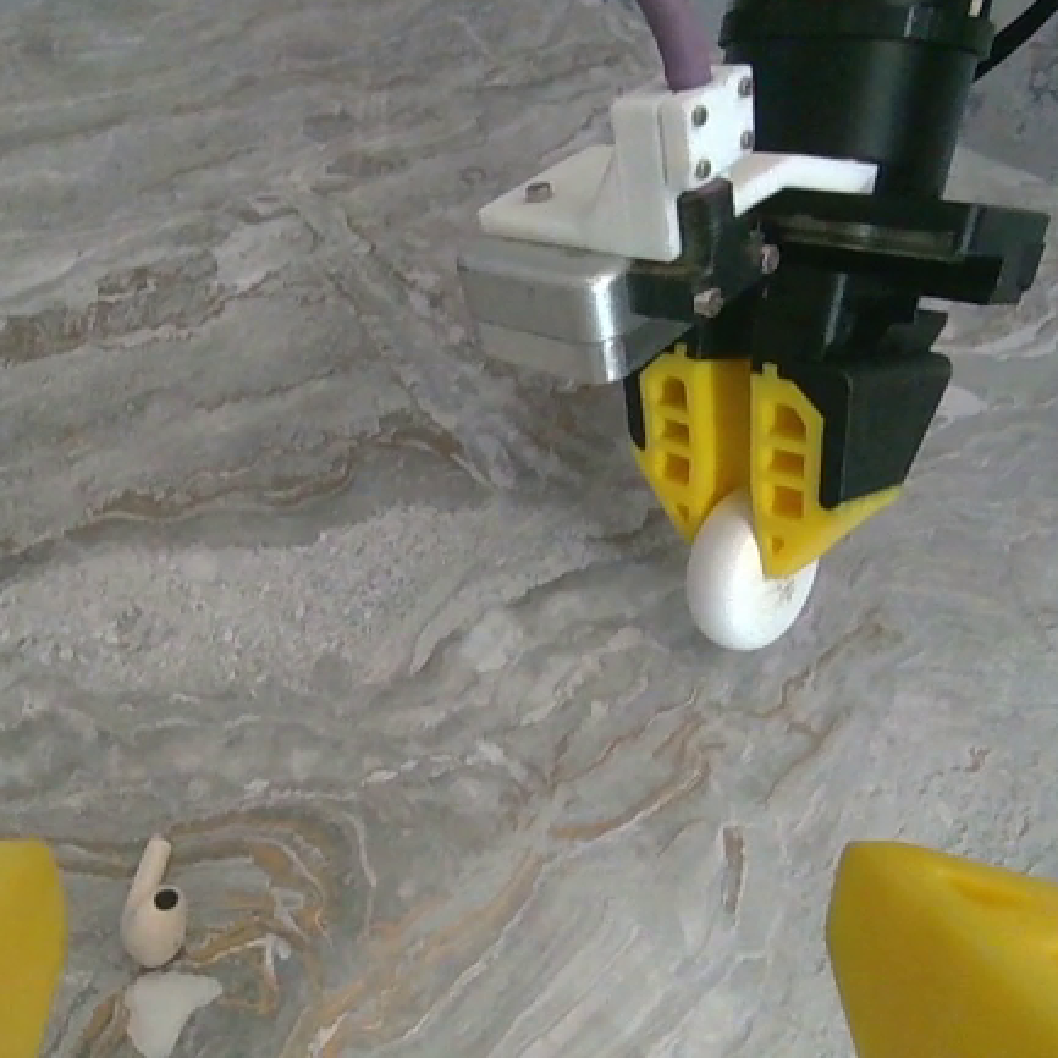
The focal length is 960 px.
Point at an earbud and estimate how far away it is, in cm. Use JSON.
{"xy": [157, 907], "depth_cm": 21.8}
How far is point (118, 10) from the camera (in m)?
0.521
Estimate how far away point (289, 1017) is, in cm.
22.3
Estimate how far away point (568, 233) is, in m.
0.185
